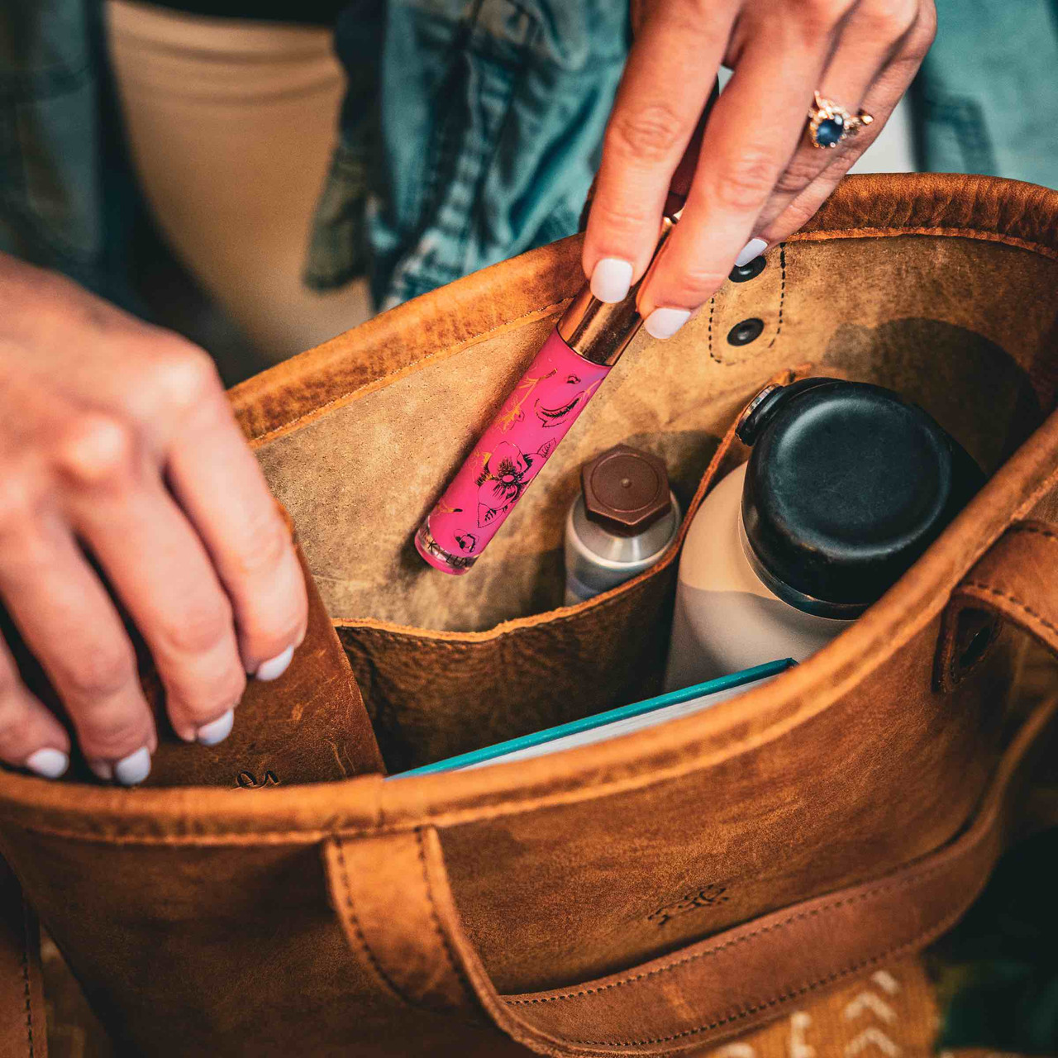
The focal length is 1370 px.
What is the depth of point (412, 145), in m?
0.581
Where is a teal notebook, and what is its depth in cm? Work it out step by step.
Position in the image: (612, 722)
Opposite edges: (393, 775), (793, 664)
Span in the image = sqrt((793 - 393)^2 + (775 - 664)^2) = 415 px
Real span ≈ 11.7 cm
Depth = focal length * real span / span in the image = 1370 * 11.7 / 415 = 38.6 cm
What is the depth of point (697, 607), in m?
0.422
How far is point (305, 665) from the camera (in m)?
0.378
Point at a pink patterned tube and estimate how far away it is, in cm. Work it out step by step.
Position in the image: (508, 455)
Opposite edges: (431, 565), (578, 355)
Span in the image = sqrt((578 - 431)^2 + (565 - 355)^2) = 256 px
Real span ≈ 7.9 cm
Depth = focal length * real span / span in the image = 1370 * 7.9 / 256 = 42.3 cm
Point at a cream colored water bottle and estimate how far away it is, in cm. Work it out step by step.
Position in the image: (812, 525)
Opposite edges: (665, 687), (917, 407)
Span in the image = sqrt((917 - 665)^2 + (687 - 407)^2) = 377 px
Real span ≈ 10.6 cm
Depth = focal length * real span / span in the image = 1370 * 10.6 / 377 = 38.5 cm
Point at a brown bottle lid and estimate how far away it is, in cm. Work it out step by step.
Position in the image: (626, 490)
Opposite edges: (581, 469), (669, 509)
Span in the image = sqrt((669 - 581)^2 + (509 - 469)^2) = 97 px
Real span ≈ 3.1 cm
Depth = focal length * real span / span in the image = 1370 * 3.1 / 97 = 43.8 cm
